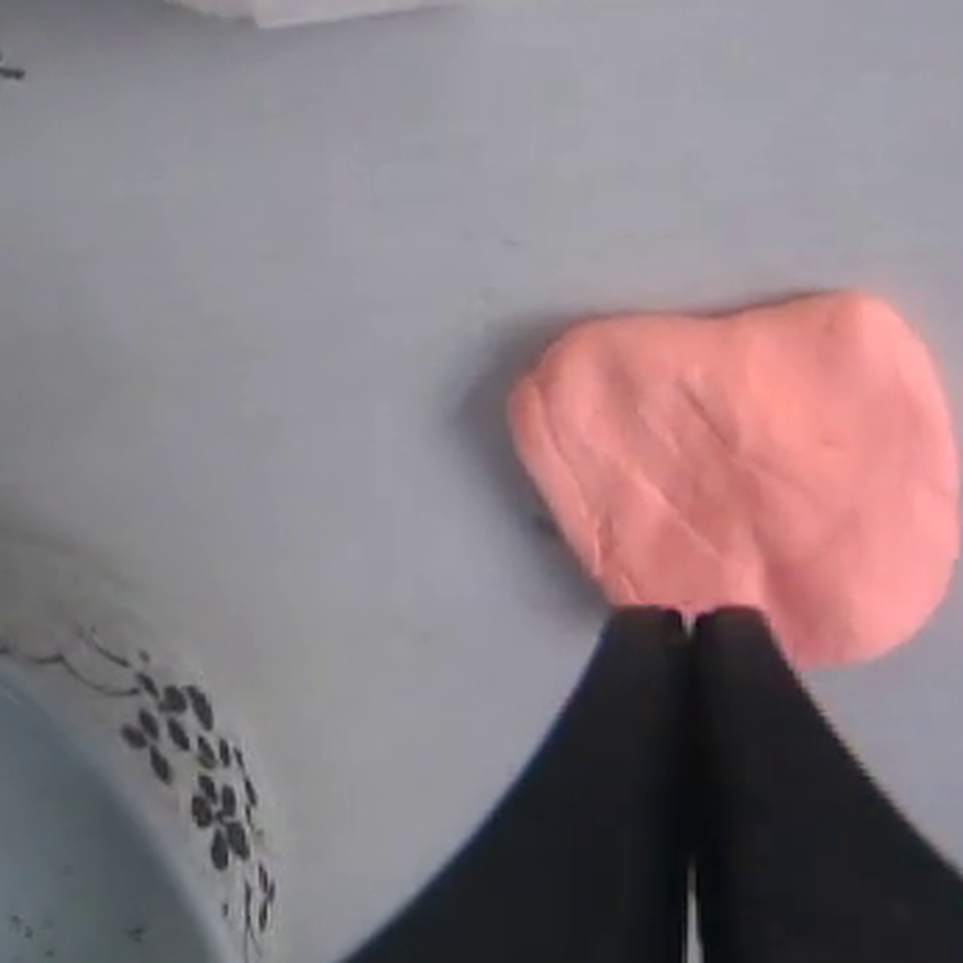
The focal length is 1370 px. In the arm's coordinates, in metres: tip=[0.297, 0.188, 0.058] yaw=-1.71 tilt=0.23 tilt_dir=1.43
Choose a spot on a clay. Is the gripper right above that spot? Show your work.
Clay: pixel (744, 460)
Spot straight below the gripper: (803, 397)
Gap right in the picture ≈ -0.008 m
Gap up in the picture ≈ -0.009 m
Picture right, in the arm's axes = (cos(yaw), sin(yaw)) = (cos(-1.71), sin(-1.71)) = (-0.139, -0.990)
Picture up, in the arm's axes = (-sin(yaw), cos(yaw)) = (0.990, -0.139)
Move = gap right × picture right + gap up × picture up = -0.008 × (-0.139, -0.990) + (-0.009) × (0.990, -0.139) = (-0.008, 0.009) m
New position = tip + move = (0.297, 0.188) + (-0.008, 0.009) = (0.289, 0.197) m
Length of the move = √((-0.008)² + 0.009²) = 0.012 m
Lined up (within 0.02 m)? 0.012 < 0.02, so yes
